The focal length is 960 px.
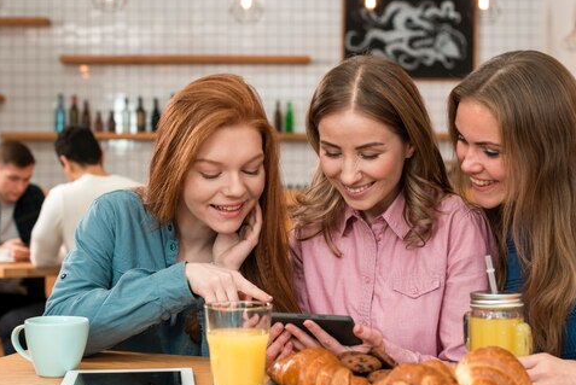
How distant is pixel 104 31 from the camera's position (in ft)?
22.7

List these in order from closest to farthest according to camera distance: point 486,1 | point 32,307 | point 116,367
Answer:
point 116,367, point 32,307, point 486,1

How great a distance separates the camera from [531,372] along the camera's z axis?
56.7 inches

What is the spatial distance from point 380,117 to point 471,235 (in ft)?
0.99

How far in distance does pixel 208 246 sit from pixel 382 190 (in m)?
0.43

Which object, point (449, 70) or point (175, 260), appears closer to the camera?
point (175, 260)

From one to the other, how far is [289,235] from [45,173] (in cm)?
499

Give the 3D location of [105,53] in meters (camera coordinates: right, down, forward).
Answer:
(-1.30, -0.99, 6.91)

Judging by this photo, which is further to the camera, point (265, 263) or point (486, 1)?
point (486, 1)

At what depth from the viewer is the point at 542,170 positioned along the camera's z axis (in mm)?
1827

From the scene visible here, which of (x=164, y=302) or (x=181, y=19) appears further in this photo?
(x=181, y=19)

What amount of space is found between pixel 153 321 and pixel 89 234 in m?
0.28

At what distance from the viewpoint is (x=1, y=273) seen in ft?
14.1

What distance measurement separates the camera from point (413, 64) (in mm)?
6762

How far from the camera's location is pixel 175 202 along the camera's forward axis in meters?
2.01

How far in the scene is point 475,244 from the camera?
195cm

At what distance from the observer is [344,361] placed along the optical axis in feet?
4.81

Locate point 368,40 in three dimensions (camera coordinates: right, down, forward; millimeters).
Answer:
(569, -1069, 6779)

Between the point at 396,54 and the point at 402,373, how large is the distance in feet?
18.5

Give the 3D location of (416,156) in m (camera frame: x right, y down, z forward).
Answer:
(0.27, -0.08, 2.04)

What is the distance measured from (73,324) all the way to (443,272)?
75 cm

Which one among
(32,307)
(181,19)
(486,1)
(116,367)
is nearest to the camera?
(116,367)

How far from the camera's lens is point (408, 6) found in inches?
267
